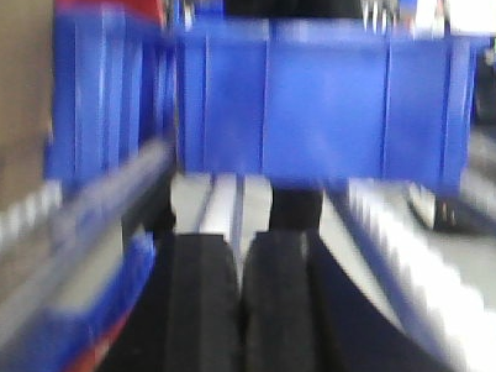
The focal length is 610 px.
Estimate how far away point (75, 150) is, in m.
0.64
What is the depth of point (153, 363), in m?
0.08
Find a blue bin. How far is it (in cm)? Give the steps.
Pixel: (300, 103)
Endpoints: (179, 98), (469, 108)
Apparent span = sqrt((469 - 179)**2 + (108 - 98)**2) = 290 px
Real span ~ 31.8 cm
Distance = focal length * real span / apparent span = 610 * 31.8 / 290 = 66.9 cm
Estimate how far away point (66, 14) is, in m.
0.63
